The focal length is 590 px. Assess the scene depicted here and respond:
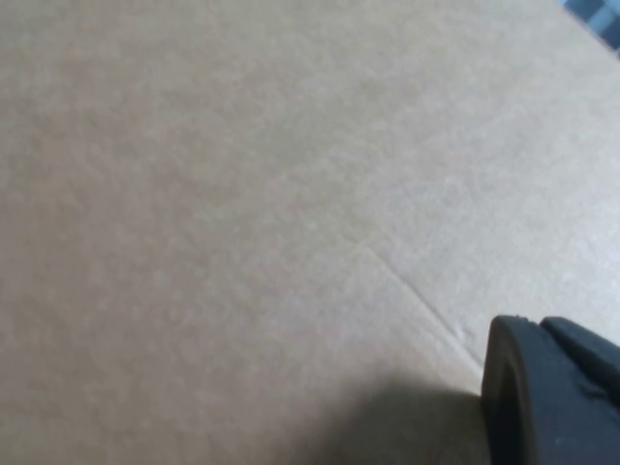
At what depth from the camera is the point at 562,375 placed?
92 millimetres

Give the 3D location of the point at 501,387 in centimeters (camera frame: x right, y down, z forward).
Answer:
(3.5, 2.6, 10.5)

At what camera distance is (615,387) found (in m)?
0.09

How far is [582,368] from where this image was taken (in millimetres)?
95

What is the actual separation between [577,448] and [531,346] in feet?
0.10

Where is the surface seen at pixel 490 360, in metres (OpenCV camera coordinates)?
(0.036, 0.023, 0.114)

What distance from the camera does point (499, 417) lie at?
0.11 meters

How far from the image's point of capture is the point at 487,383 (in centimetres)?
11.5

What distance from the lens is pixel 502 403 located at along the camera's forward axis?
4.13 inches

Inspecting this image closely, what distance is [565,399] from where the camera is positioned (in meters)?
0.09

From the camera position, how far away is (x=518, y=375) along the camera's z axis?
9.3 cm

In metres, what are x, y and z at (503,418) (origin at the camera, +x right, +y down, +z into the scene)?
(0.035, 0.031, 0.104)

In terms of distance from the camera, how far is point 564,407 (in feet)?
0.27
